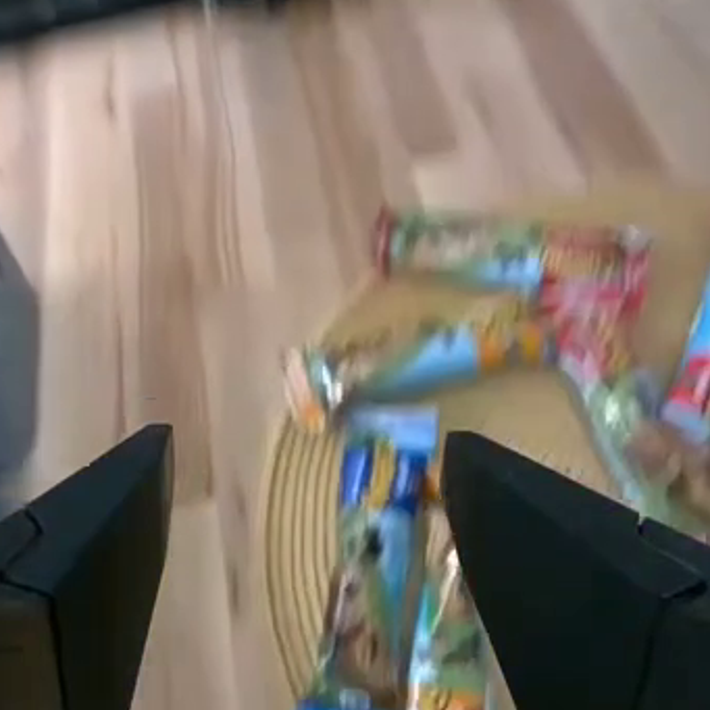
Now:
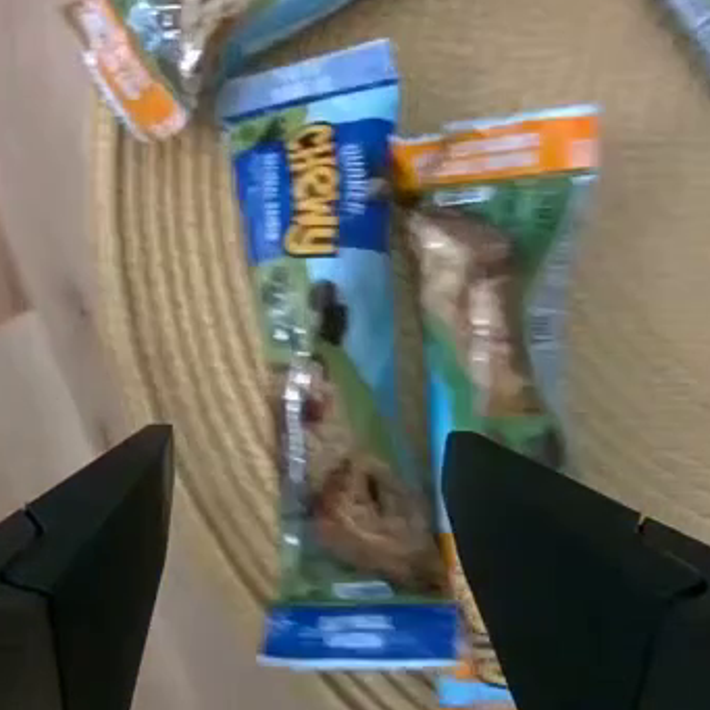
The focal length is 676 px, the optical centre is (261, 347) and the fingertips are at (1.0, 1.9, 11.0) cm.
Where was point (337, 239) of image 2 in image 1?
[385, 506]
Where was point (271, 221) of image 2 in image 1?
[355, 488]
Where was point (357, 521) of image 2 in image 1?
[361, 656]
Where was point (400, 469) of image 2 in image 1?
[391, 638]
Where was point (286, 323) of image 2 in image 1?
[350, 541]
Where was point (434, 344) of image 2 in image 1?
[424, 575]
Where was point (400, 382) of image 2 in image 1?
[405, 594]
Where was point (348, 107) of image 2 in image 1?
[408, 441]
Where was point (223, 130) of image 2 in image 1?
[344, 435]
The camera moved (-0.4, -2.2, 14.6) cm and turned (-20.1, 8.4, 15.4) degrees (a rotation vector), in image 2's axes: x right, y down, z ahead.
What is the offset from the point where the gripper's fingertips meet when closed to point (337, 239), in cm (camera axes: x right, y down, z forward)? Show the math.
Match in image 1: (385, 506)
Lens distortion: small
With the camera's turn undone = (385, 506) rotated by (20.1, -8.4, -15.4) degrees = (289, 243)
Disparity in x = 289 - 337 = -48 px
Pixels from centre = 289 - 261 = 28 px
Depth = (focal length * move right - pixels from centre * move ahead) / disparity = (676 * (-0.4) - 28 * 14.6) / (-48) = (-270.4 - 408.8) / (-48) = -679.2 / (-48) = 14.2 cm
Right of the camera = (x - centre x) * depth / focal length = (337 - 261) * 14.2 / 676 = 1.6 cm
Down from the camera = (y - centre y) * depth / focal length = (239 - 347) * 14.2 / 676 = -2.3 cm
Offset = (right, down, depth) - fingertips = (1.6, -2.3, 14.2) - (1.0, 1.9, 11.0) = (0.6, -4.2, 3.2) cm
Between the fingers? no
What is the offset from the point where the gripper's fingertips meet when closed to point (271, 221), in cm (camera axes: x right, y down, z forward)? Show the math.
Match in image 1: (355, 488)
Lens distortion: small, but there's too little parallax to triangulate reliably
Depth by eye ≈ 15.1 cm
Right of the camera = (x - centre x) * depth / focal length = (271 - 261) * 15.1 / 676 = 0.2 cm
Down from the camera = (y - centre y) * depth / focal length = (221 - 347) * 15.1 / 676 = -2.8 cm
Offset = (right, down, depth) - fingertips = (0.2, -2.8, 15.1) - (1.0, 1.9, 11.0) = (-0.8, -4.7, 4.1) cm
Between the fingers? no
